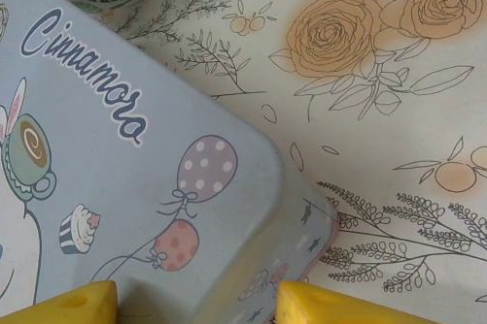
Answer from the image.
Q: How far is it, along the gripper's heading, from the fingertips to the tin @ (x=105, y=186) in millimeters? Answer in JSON.
A: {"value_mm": 24}
Q: My camera shows the tin @ (x=105, y=186); should I move up or down in this frame to point straight at it? Answer in JSON.
A: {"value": "up"}
Q: The gripper must shift which way to line up with the tin @ (x=105, y=186), left or right? Answer in JSON.
A: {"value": "left"}
